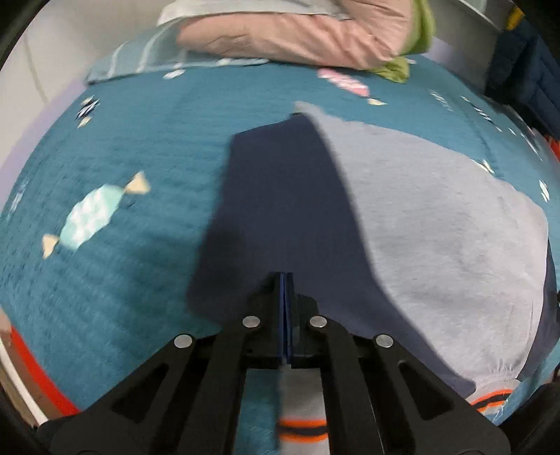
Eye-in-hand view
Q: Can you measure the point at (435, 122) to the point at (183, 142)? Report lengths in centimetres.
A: 39.4
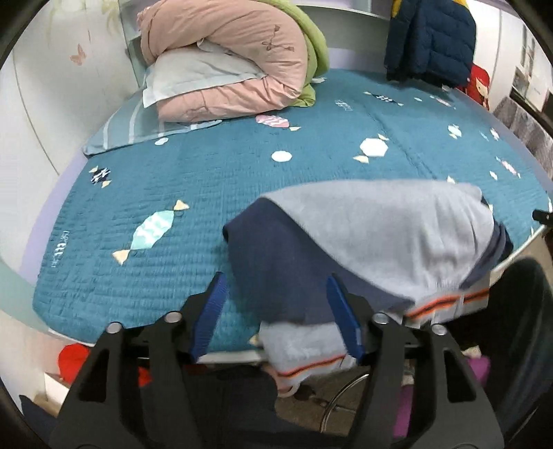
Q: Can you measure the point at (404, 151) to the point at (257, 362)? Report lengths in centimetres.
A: 55.1
